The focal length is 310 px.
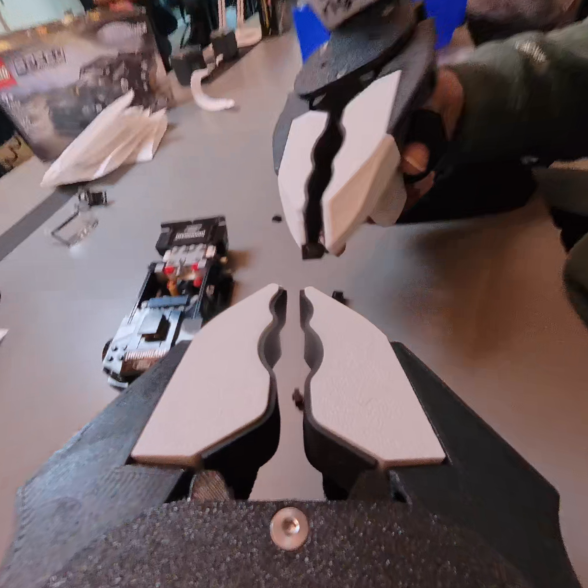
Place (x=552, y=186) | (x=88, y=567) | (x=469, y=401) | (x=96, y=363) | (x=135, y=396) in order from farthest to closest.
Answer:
(x=552, y=186) > (x=96, y=363) > (x=469, y=401) > (x=135, y=396) > (x=88, y=567)

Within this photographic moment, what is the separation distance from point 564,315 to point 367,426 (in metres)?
0.22

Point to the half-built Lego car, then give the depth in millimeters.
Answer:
[168,303], 240 millimeters

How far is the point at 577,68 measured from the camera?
0.23 meters

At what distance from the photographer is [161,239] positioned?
11.71 inches

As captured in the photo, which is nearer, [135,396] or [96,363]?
[135,396]

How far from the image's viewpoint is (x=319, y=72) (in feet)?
0.63

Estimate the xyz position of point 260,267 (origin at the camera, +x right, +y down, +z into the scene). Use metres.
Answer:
(-0.031, -0.023, 0.293)

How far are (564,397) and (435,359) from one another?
71 millimetres

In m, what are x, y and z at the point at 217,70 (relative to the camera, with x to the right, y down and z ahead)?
(-0.196, -0.564, 0.840)

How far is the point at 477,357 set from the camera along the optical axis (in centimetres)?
20.3

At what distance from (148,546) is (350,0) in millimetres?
251

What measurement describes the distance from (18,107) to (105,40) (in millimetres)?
169

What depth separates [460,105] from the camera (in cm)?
22.7

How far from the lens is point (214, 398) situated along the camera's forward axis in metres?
0.07

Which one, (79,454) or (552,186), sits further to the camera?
(552,186)

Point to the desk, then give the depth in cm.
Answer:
[427, 343], 21.4 cm

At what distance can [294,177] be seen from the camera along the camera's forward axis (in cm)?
16.7

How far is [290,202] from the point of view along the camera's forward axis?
0.16 metres
